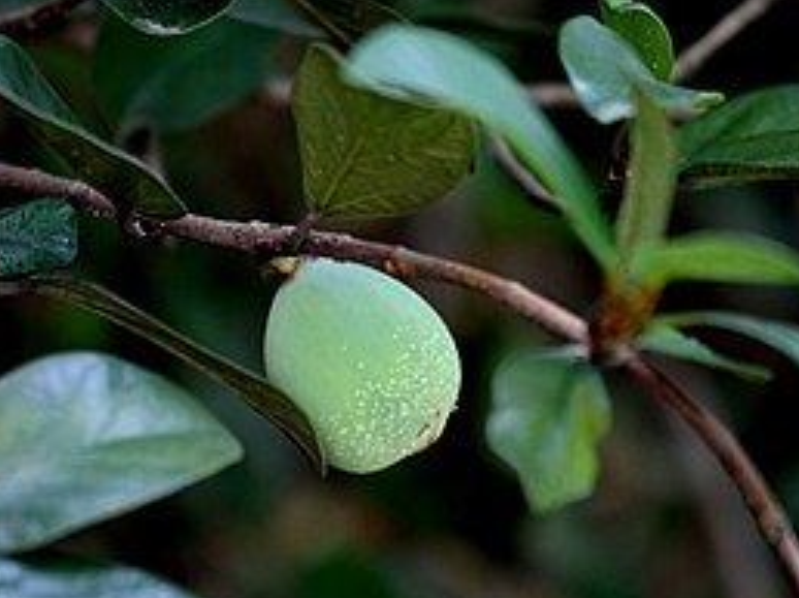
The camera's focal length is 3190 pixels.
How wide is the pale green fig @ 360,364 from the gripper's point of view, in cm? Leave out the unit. 3.2
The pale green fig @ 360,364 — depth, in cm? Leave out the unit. 61.4
